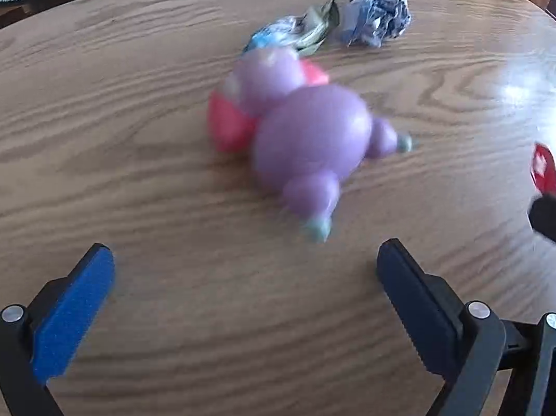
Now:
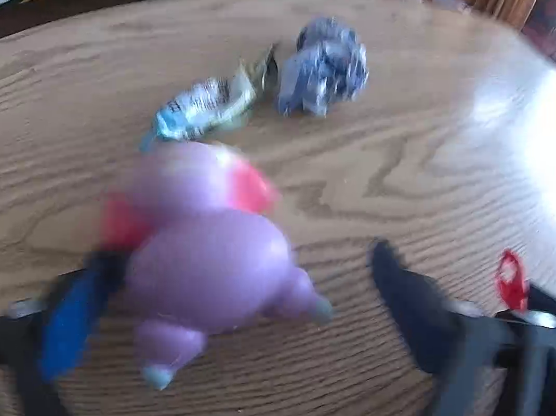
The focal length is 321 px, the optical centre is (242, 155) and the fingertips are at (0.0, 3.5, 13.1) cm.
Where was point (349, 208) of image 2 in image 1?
[407, 112]
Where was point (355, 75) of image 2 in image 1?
[401, 17]
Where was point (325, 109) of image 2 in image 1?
[380, 42]
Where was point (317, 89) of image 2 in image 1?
[373, 25]
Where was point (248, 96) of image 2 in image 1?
[320, 29]
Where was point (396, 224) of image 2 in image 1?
[444, 127]
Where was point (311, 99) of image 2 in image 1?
[369, 33]
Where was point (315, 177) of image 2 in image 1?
[378, 89]
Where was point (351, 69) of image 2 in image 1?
[398, 11]
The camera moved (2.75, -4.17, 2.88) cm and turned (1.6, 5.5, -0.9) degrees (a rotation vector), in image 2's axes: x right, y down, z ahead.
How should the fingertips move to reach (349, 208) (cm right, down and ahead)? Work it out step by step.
Match in image 1: (407, 112)
Lens distortion: too large to triangulate
Estimated depth ≈ 13.8 cm
Right of the camera ≈ 4.8 cm
Down from the camera ≈ 2.4 cm
From the fingertips = (right, down, depth) - fingertips = (4.8, 2.4, 13.8) - (0.0, 3.5, 13.1) = (4.8, -1.1, 0.7) cm
Would the fingertips close on that exact spot? maybe
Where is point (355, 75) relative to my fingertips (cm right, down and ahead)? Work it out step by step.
Match in image 1: (401, 17)
Lens distortion: too large to triangulate
Estimated depth ≈ 15.6 cm
Right of the camera ≈ 5.8 cm
Down from the camera ≈ -4.2 cm
From the fingertips = (right, down, depth) - fingertips = (5.8, -4.2, 15.6) - (0.0, 3.5, 13.1) = (5.8, -7.7, 2.5) cm
Would the fingertips close on that exact spot? no
